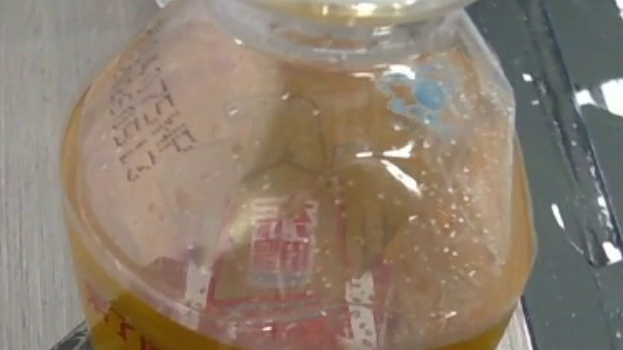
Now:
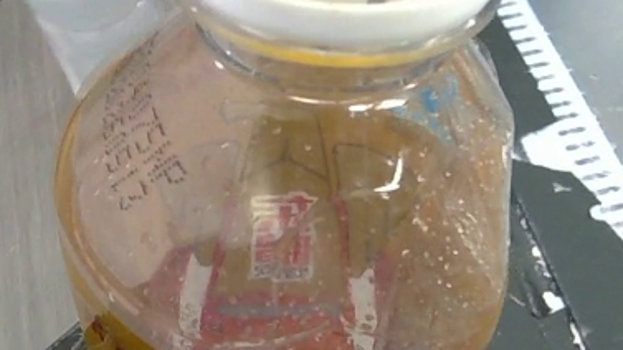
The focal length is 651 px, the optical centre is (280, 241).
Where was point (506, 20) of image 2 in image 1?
out of view
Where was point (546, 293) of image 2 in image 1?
[606, 243]
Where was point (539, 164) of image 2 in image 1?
[617, 113]
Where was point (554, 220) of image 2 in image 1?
out of view
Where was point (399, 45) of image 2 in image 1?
moved
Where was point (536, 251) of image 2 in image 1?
[601, 201]
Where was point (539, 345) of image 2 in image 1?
[592, 293]
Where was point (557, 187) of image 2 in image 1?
out of view
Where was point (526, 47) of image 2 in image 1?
out of view
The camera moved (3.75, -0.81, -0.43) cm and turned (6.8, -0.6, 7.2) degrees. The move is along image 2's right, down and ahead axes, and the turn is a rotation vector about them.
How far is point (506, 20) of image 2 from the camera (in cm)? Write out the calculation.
Same point in image 1: out of view, so can't triangulate
Depth by eye: about 43.5 cm
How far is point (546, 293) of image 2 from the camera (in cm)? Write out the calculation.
Same point in image 1: (606, 243)
Lens distortion: small
Without the rotation = (606, 243) rotated by (-6.8, 0.6, -7.2) degrees = (618, 279)
Disparity in x = 618 - 546 = 72 px
Pixels from centre = 618 - 280 = 338 px
Depth = (focal length * move right - pixels from centre * move ahead) / disparity = (651 * 3.75 - 338 * (-0.43)) / 72 = (2441.25 - (-145.34)) / 72 = 2586.59 / 72 = 35.9 cm
